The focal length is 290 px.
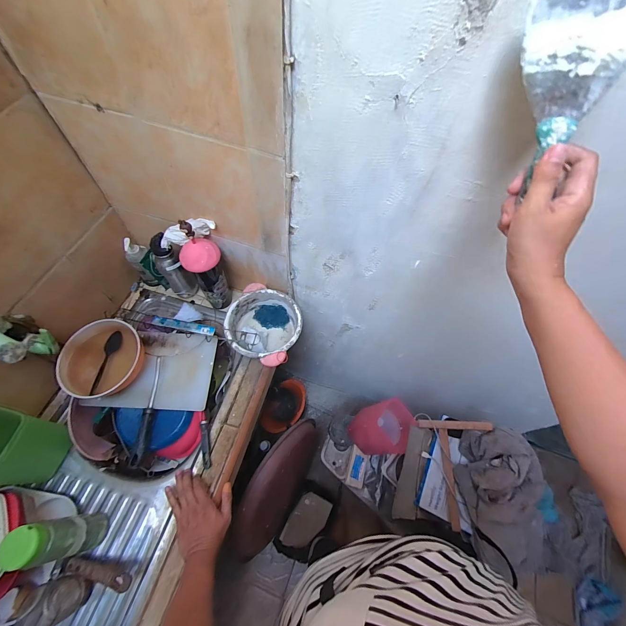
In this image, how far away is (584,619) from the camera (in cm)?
112.4

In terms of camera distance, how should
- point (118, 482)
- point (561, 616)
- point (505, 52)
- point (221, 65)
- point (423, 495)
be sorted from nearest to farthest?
point (505, 52)
point (221, 65)
point (118, 482)
point (423, 495)
point (561, 616)

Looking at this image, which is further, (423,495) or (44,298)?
(423,495)

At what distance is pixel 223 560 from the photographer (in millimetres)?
904

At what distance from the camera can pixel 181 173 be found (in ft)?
1.953

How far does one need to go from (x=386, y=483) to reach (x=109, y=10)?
1.231 metres

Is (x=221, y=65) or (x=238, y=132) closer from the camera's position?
(x=221, y=65)

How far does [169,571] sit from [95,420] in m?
0.398

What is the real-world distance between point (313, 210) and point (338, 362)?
2.489ft

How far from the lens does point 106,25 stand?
1.336 feet

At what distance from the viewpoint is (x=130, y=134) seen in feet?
1.827

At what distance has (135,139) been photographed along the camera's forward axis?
0.562 m

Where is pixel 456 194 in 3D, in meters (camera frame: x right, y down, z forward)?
(0.222, -0.184, 0.453)

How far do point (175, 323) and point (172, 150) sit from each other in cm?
42.5

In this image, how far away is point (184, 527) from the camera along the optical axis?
2.080 feet

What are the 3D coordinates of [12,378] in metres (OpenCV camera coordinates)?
(-0.717, 0.156, 0.698)

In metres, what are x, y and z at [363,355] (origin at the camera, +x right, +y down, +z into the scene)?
(0.186, 0.154, 1.082)

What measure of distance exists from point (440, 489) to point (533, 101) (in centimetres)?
91.8

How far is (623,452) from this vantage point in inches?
10.86

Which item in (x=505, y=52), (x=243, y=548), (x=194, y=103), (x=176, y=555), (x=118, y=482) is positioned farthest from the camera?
(x=243, y=548)

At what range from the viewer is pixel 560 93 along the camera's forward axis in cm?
28.2

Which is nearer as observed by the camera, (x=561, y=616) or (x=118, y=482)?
(x=118, y=482)
